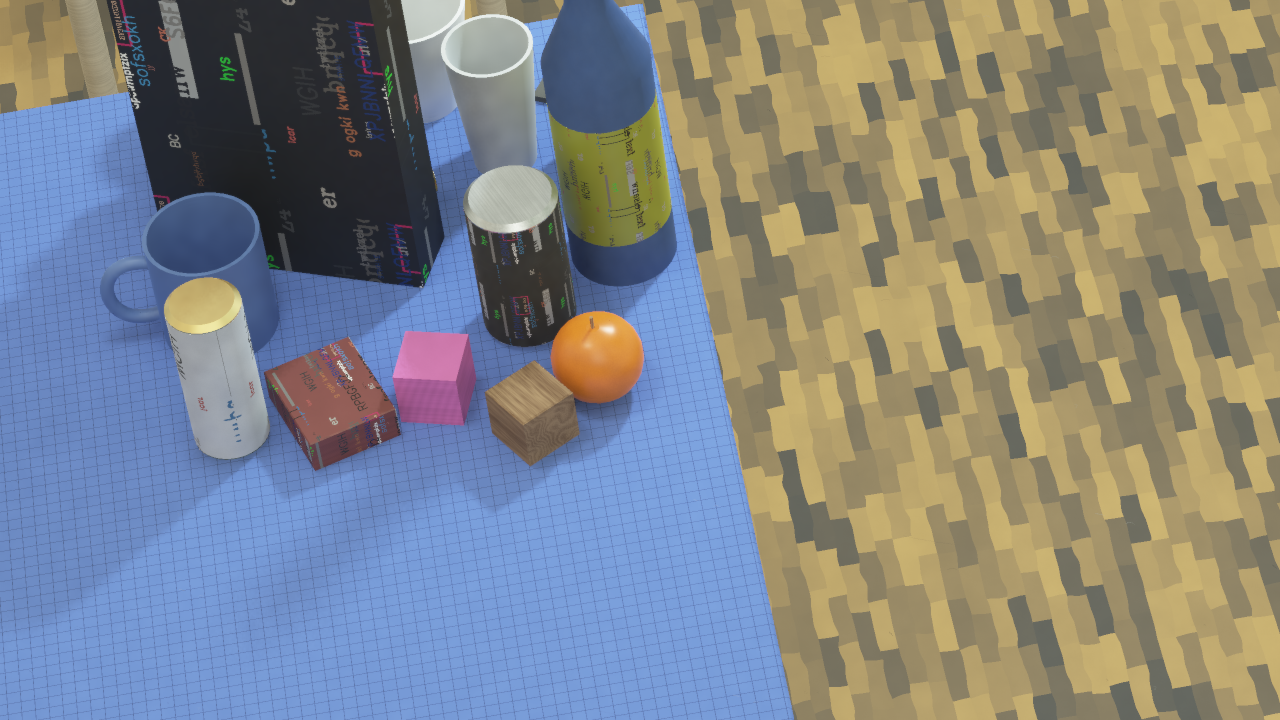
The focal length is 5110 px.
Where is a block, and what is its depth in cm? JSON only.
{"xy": [532, 413], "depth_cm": 347.8}
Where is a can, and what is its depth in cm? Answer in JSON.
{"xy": [519, 255], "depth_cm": 351.2}
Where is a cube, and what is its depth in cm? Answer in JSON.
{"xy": [434, 378], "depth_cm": 350.9}
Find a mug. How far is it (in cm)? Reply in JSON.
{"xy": [201, 252], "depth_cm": 363.2}
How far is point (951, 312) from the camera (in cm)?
472.7
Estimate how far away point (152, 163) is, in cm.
361.4
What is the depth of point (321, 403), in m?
3.527
